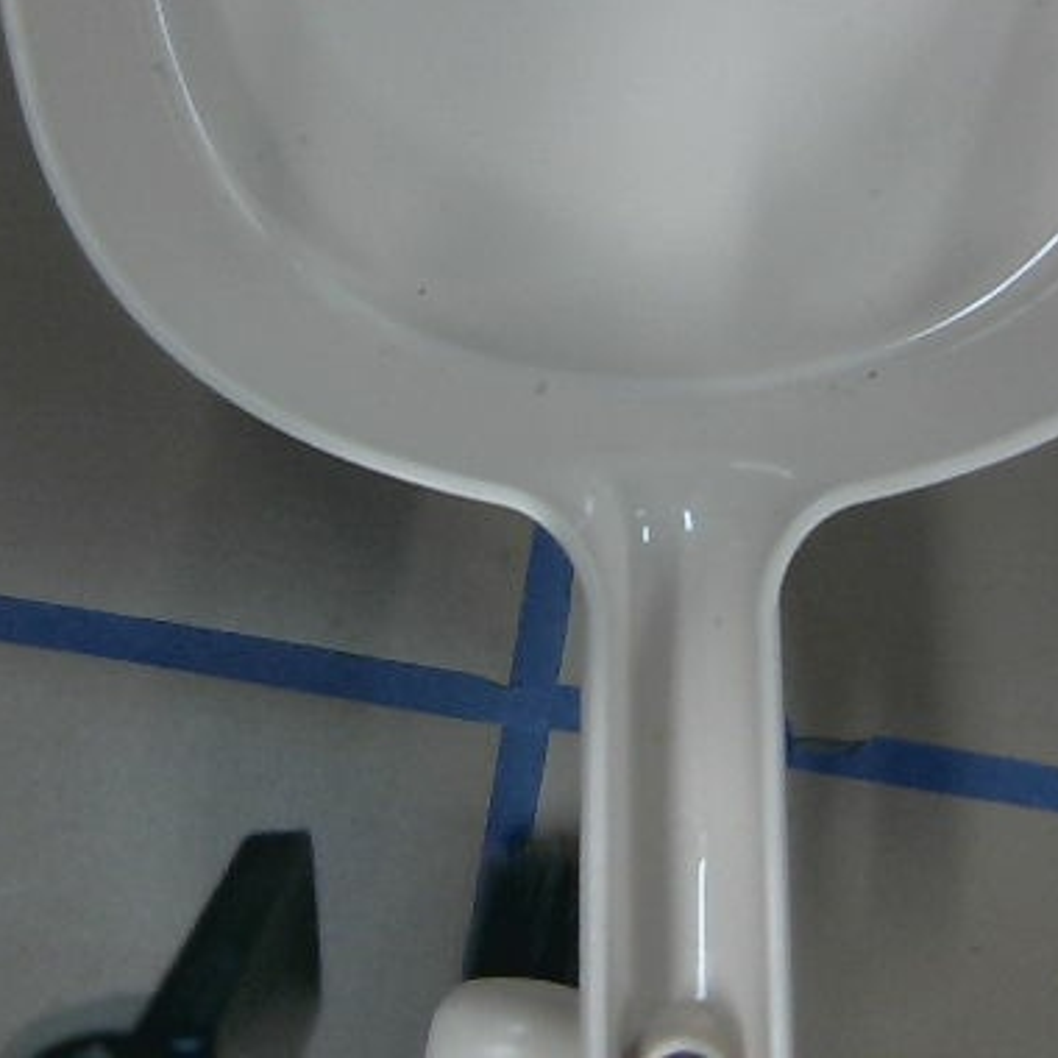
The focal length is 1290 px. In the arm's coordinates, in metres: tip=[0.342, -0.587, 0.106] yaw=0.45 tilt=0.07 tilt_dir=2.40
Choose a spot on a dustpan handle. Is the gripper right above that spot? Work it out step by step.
Dustpan handle: pixel (683, 836)
Spot straight below the gripper: (689, 774)
Gap right in the image ≈ -0.001 m
Gap up in the image ≈ -0.009 m
Image right, in the arm's axes = (cos(yaw), sin(yaw)) = (cos(0.45), sin(0.45)) = (0.900, 0.435)
Image up, in the arm's axes = (-sin(yaw), cos(yaw)) = (-0.435, 0.900)
Move = gap right · image right + gap up · image up = -0.001 · (0.900, 0.435) + (-0.009) · (-0.435, 0.900) = (0.003, -0.009) m
Goal = tip + move = (0.342, -0.587) + (0.003, -0.009) = (0.345, -0.596) m
Length of the move = √(0.003² + (-0.009)²) = 0.009 m
Lined up (within 0.02 m)? 0.009 < 0.02, so yes
